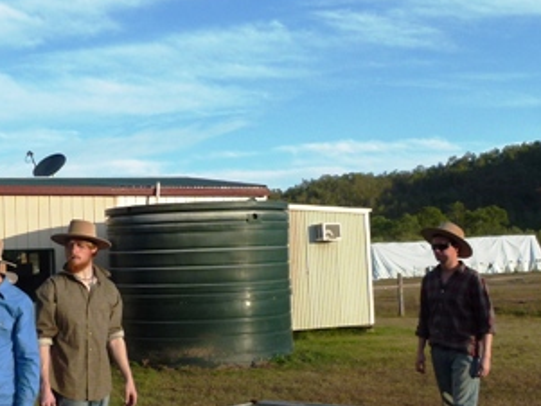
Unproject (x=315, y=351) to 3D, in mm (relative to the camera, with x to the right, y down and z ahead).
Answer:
(681, 2285, 14379)

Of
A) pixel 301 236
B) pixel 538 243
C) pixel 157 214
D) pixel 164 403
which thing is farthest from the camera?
pixel 538 243

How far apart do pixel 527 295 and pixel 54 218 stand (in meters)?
17.0

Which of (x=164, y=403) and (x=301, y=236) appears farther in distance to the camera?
(x=301, y=236)

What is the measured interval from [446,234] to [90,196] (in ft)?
30.6

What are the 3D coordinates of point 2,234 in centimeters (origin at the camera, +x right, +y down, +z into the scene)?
(-410, 48, 1387)

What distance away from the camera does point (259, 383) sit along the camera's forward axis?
450 inches

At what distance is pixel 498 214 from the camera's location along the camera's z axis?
7600 cm

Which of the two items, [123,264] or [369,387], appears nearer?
[369,387]

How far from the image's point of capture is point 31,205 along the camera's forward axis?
558 inches

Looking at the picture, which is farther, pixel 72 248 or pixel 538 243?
pixel 538 243

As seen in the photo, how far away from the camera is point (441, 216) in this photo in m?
72.0

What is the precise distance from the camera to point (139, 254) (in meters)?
12.9

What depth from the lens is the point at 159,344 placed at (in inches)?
499

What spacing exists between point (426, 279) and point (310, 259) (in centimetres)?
1031

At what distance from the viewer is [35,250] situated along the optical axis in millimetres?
14136

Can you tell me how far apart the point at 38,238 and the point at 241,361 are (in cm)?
392

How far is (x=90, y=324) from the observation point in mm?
5408

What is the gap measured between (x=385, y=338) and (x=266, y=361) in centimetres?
430

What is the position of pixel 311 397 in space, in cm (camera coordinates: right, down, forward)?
(45, 215, 1027)

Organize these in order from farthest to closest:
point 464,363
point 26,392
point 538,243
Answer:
point 538,243, point 464,363, point 26,392

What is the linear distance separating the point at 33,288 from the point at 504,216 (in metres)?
65.8

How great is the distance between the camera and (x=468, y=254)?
21.2 feet
